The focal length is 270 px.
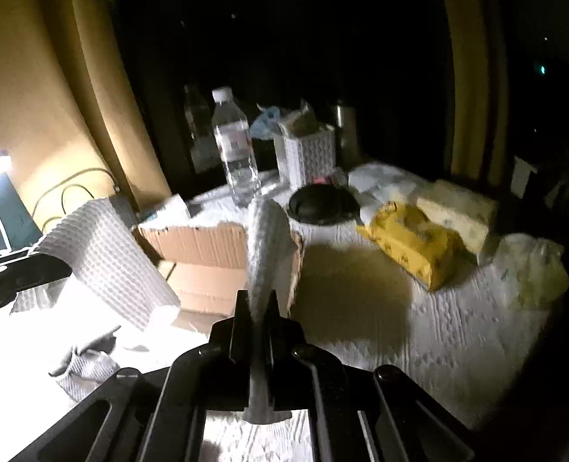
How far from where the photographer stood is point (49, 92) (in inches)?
10.24

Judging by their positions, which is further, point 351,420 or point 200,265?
point 200,265

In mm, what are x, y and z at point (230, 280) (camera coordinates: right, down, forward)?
(-74, 69, 365)

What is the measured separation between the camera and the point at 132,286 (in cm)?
16.7

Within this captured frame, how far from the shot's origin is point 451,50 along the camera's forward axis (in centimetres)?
48.5

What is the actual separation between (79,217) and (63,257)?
28 mm

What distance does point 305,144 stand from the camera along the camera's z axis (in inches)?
18.51

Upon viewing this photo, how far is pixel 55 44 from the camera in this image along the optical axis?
0.744 feet

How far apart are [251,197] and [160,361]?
0.33 metres

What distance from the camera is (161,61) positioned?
0.41 metres

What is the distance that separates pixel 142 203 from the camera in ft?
1.61

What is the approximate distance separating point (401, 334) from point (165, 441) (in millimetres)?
291

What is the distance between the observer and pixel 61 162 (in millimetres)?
345

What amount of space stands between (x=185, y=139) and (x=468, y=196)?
1.800 ft

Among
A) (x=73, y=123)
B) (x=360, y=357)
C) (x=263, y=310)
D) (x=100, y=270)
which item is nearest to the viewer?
(x=263, y=310)

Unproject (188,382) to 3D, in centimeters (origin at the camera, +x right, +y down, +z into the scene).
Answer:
(-2.5, 4.2, 6.3)

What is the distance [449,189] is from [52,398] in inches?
25.27

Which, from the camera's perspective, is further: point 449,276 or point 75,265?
point 449,276

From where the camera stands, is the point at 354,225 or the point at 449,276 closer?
the point at 449,276

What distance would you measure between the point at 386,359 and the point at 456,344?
9.0cm

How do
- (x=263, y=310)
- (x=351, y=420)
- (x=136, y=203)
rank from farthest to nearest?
(x=136, y=203), (x=263, y=310), (x=351, y=420)

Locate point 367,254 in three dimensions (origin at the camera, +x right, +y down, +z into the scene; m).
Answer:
(0.121, 0.035, 0.379)

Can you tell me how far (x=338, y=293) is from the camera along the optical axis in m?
0.33
